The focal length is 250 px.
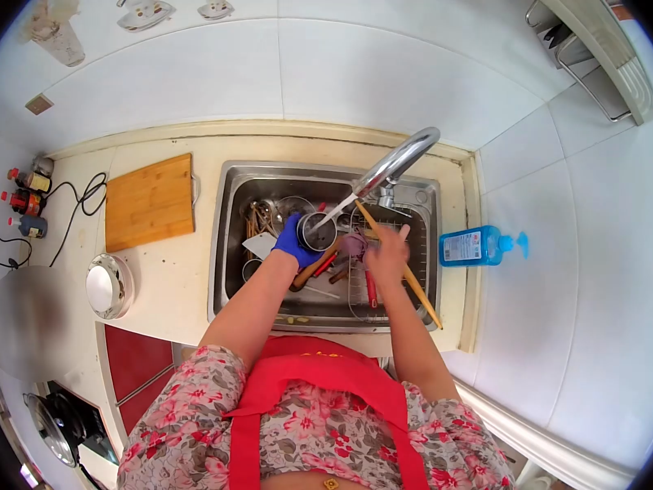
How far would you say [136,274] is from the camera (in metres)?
0.555

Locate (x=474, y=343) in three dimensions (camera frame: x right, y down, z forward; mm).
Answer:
(419, 276, 580)

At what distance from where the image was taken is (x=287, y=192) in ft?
2.764

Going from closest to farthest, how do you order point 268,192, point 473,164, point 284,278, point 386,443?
point 386,443, point 284,278, point 473,164, point 268,192

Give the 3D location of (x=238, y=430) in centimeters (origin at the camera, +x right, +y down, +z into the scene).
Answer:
(-7.6, 15.9, 16.3)

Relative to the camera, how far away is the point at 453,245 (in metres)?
0.587

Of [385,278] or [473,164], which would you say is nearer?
[385,278]

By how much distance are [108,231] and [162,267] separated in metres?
0.242

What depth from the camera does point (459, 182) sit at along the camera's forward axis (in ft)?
2.261

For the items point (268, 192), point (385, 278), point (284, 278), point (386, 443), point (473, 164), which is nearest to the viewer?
point (386, 443)

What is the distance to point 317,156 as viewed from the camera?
67.0cm

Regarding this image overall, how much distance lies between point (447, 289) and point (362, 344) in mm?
299

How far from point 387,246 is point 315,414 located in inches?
14.83

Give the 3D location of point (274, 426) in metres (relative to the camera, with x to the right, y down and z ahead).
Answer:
(-0.047, 0.165, 0.181)

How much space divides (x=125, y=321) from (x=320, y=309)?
0.620 meters

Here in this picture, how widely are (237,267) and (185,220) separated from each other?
214 millimetres

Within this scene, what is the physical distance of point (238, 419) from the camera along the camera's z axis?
180 mm

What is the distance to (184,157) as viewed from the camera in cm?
59.5

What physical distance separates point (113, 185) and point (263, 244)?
0.546 m

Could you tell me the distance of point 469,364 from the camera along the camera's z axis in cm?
57.9

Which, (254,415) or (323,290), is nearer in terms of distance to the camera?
(254,415)

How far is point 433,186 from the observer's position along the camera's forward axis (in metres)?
0.672

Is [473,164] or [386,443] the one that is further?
[473,164]
